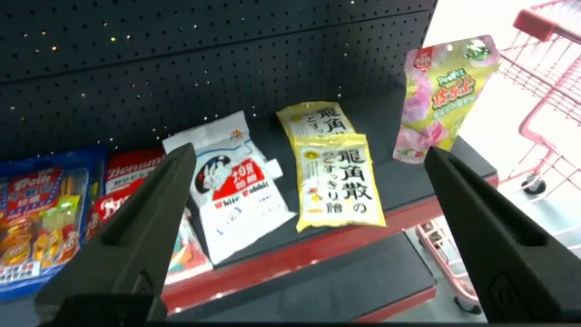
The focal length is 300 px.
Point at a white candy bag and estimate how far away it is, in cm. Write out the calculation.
Pixel: (237, 196)
Opposite edges: (195, 199), (266, 163)
Size in the image = √((266 - 195)² + (199 - 163)²) = 80 px
True size ≈ 12.1 cm
Depth = focal length × true size / size in the image = 300 × 12.1 / 80 = 45.4 cm
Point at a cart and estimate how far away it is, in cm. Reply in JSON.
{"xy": [541, 57], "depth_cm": 47.9}
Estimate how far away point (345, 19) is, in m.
0.521
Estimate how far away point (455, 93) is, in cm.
46.0
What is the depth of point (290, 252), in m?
0.429
